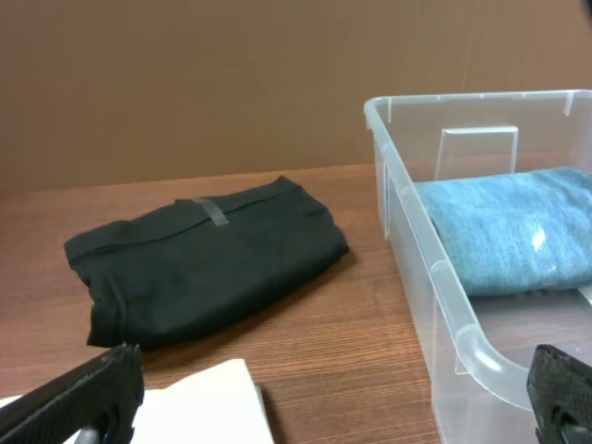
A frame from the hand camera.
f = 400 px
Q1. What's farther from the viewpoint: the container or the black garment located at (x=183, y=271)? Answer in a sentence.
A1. Of the container and the black garment located at (x=183, y=271), the one sitting further away is the container.

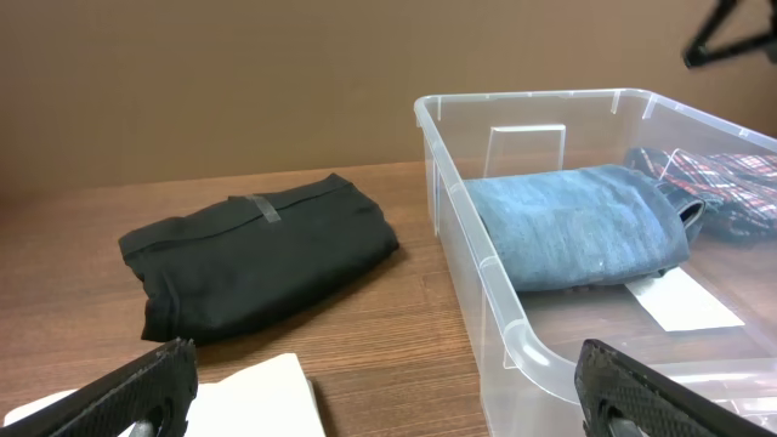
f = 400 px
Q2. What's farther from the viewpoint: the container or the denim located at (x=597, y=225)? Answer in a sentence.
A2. Of the container and the denim located at (x=597, y=225), the one sitting further away is the container.

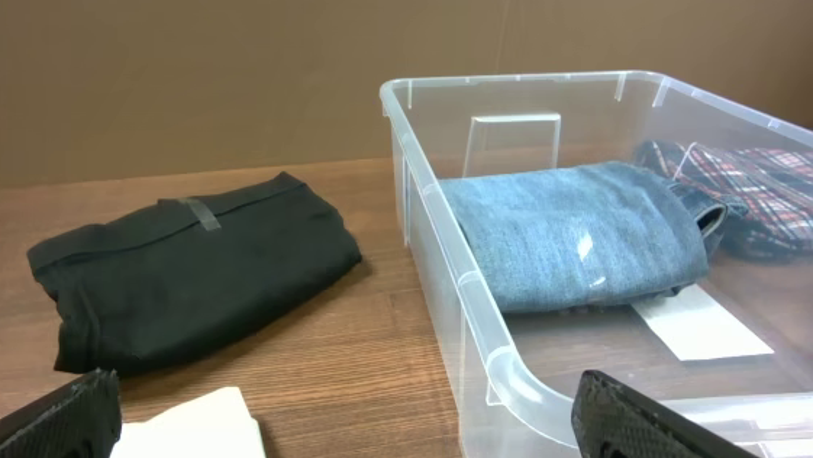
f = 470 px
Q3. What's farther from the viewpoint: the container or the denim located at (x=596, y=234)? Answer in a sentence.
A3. Of the container and the denim located at (x=596, y=234), the one sitting further away is the container.

